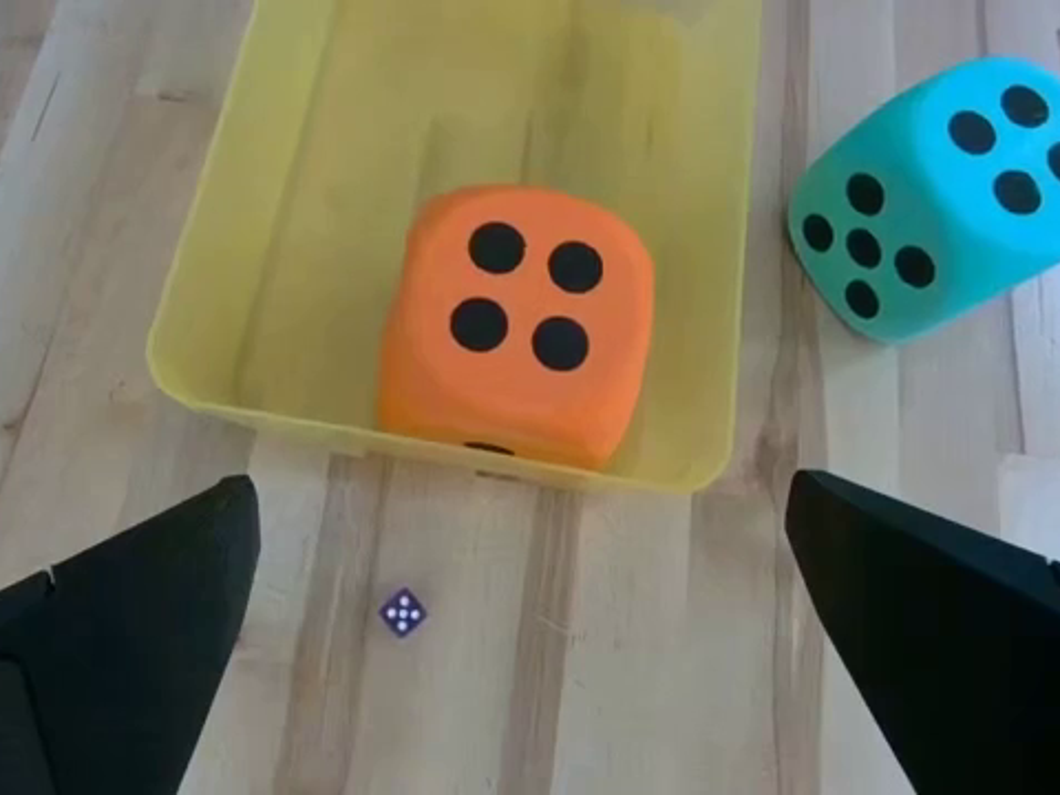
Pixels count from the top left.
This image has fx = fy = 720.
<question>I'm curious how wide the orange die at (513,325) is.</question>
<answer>7.8cm.</answer>
